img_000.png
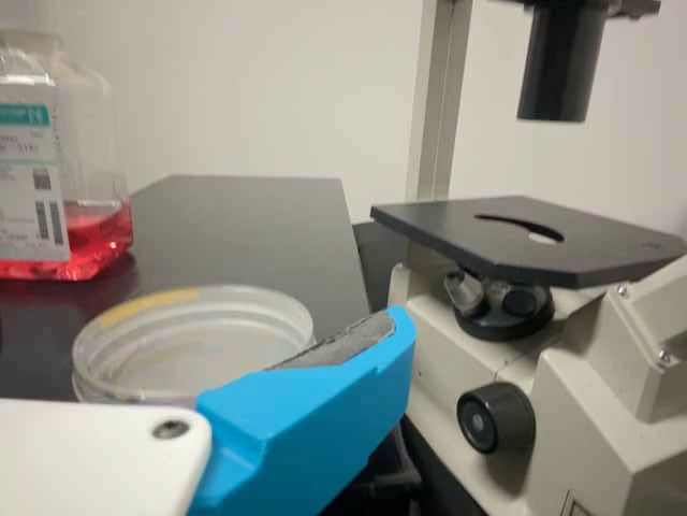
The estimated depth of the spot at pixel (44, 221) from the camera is 28.0 centimeters.
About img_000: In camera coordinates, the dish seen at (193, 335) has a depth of 22.1 centimeters.
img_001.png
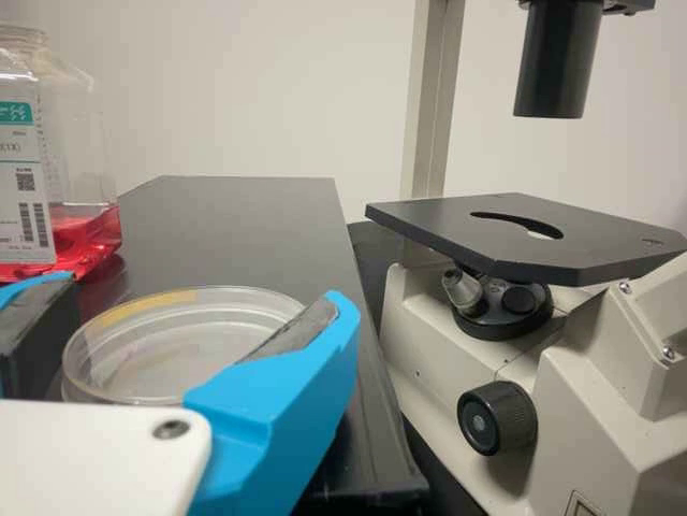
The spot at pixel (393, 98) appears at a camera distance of 108.1 centimeters.
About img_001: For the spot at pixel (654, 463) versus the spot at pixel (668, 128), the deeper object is the spot at pixel (668, 128).
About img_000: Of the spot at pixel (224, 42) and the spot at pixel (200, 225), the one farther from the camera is the spot at pixel (224, 42).
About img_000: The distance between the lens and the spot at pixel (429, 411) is 40.2 centimeters.
